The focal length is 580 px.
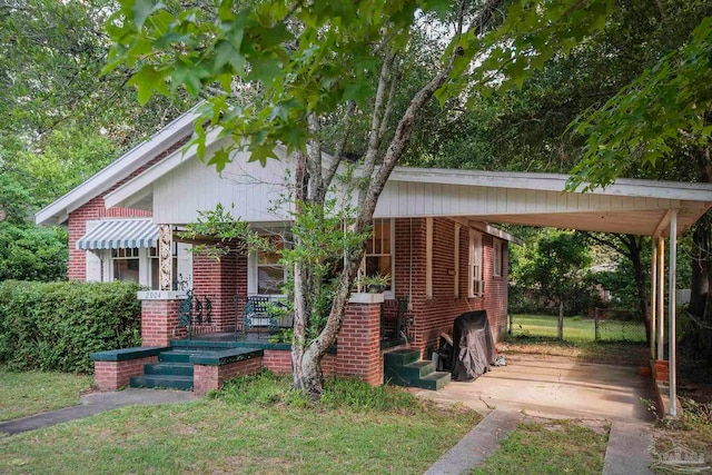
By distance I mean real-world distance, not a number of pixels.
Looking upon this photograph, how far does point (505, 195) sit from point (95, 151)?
18244 mm

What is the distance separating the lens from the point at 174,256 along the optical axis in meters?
13.6

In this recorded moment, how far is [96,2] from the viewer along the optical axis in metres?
8.86

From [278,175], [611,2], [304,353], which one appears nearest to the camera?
[611,2]

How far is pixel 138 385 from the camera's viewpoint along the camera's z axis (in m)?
9.42

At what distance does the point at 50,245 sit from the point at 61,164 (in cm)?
619

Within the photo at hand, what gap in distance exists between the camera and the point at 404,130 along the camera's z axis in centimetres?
750

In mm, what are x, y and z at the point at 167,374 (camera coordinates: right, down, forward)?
(-3168, 2299, 9664)

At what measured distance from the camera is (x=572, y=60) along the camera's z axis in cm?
1050

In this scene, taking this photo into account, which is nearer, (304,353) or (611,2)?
(611,2)

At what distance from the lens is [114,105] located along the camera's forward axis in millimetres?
9938

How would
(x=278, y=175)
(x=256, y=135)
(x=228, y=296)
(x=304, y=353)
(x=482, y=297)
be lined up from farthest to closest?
(x=482, y=297) > (x=228, y=296) > (x=278, y=175) > (x=304, y=353) > (x=256, y=135)

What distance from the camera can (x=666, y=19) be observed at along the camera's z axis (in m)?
8.64

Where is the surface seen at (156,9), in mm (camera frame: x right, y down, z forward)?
(-881, -1007, 2539)

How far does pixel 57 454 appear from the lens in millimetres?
5754

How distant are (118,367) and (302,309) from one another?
3351 mm

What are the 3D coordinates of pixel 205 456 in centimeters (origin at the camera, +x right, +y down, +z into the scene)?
(-149, 217, 568)

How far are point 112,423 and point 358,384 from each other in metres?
3.42

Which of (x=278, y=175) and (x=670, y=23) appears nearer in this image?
(x=670, y=23)

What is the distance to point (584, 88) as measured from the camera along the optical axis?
10.6m

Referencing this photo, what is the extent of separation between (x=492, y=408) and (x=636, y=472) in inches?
114

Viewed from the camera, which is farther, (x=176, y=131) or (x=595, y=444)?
(x=176, y=131)

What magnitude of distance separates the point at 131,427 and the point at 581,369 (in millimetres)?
9174
